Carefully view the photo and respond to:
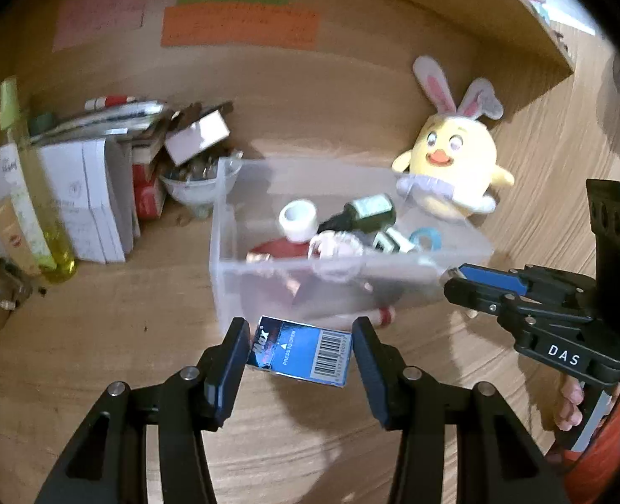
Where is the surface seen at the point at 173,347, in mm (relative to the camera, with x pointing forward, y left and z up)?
(171, 105, -73)

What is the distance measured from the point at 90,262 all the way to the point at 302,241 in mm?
240

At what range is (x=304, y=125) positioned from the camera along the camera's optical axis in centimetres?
35.9

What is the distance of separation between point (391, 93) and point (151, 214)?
399 mm

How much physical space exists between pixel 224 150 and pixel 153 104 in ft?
0.421

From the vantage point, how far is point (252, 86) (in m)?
0.295

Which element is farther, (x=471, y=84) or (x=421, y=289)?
(x=471, y=84)

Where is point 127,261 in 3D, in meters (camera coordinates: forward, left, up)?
(0.224, 0.192, -0.009)

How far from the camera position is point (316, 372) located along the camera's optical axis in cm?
10.2

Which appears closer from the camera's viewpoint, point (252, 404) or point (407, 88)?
point (252, 404)

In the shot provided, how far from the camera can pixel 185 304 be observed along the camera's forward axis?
0.202 metres

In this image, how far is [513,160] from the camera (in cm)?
31.8

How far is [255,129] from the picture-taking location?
34.0 centimetres

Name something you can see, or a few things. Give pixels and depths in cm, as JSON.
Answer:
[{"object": "small glossy blue cardboard box", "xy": [302, 357], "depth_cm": 10.7}]

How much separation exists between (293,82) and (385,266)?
0.291m

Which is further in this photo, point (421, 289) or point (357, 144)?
point (357, 144)

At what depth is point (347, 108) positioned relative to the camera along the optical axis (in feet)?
1.175

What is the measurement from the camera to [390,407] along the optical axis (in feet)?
0.205
